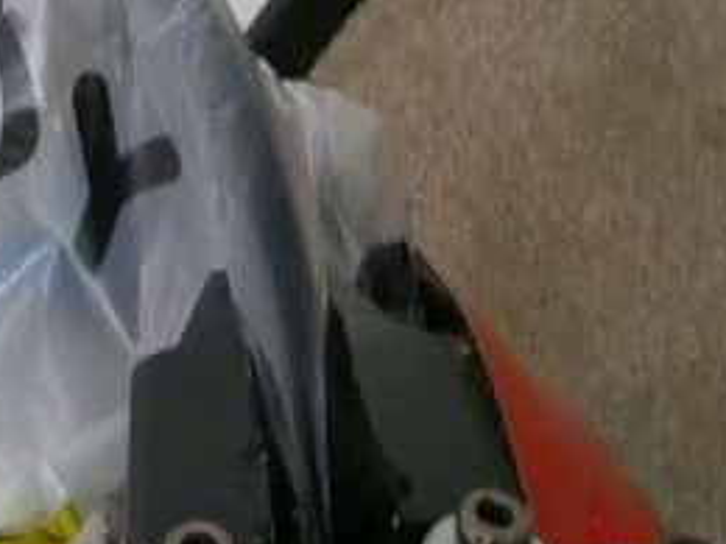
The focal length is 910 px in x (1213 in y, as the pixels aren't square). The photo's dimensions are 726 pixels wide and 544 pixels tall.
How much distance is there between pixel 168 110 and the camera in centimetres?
12.6

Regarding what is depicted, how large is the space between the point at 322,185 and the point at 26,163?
0.046 m

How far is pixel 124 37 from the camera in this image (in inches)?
5.07

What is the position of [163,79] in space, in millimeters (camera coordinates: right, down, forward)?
(-28, -20, 126)

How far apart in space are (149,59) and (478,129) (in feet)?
1.242

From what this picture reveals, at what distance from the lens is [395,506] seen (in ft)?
0.303

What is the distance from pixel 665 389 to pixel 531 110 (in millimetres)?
123

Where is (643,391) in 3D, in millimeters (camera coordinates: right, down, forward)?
(118, 40, 424)

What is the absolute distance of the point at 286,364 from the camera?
0.114m

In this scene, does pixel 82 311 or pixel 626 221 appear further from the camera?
pixel 626 221

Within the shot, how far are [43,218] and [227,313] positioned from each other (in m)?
0.042

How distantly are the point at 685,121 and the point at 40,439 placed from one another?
35.9 centimetres

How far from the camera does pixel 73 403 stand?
0.466 ft

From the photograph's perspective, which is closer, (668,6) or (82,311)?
(82,311)

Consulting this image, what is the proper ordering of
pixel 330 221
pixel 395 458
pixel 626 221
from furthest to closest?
pixel 626 221, pixel 330 221, pixel 395 458

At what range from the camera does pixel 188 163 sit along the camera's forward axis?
124 millimetres

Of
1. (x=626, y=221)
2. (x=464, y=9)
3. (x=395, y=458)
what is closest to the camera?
(x=395, y=458)

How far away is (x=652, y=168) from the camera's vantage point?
17.43 inches

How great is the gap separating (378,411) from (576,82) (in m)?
0.387

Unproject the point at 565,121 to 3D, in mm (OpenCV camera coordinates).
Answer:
(94, -54, 469)

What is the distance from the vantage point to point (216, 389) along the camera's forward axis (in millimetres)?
104

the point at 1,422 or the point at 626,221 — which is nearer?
the point at 1,422

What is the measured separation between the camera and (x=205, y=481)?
9.3 cm
